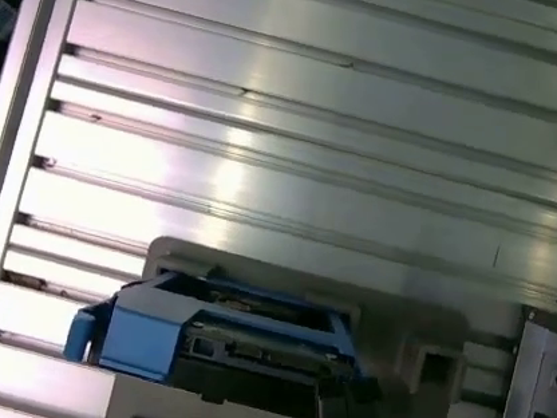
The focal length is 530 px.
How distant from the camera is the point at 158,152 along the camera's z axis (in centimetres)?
36.8

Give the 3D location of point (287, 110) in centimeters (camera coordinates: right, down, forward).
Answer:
(0.6, -6.8, 36.5)

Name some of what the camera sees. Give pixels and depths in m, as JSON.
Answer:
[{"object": "disk", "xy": [221, 326], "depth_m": 0.225}]

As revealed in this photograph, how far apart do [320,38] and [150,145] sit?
138 millimetres

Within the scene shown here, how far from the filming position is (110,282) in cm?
36.7

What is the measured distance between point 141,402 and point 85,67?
0.23 meters

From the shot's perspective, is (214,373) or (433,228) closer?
(214,373)

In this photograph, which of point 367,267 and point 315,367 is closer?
point 315,367

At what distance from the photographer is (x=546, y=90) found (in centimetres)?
35.6

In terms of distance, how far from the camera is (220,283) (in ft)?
1.09

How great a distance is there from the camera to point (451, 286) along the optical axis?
35.6 cm

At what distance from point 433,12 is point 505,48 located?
5.6 cm

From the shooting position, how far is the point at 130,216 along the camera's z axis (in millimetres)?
368

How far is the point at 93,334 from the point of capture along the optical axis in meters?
0.20

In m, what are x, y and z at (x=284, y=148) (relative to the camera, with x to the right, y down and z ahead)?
(0.004, -0.042, 0.364)

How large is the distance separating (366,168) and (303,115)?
2.21 inches

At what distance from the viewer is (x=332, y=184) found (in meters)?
0.36

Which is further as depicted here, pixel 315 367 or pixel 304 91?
pixel 304 91
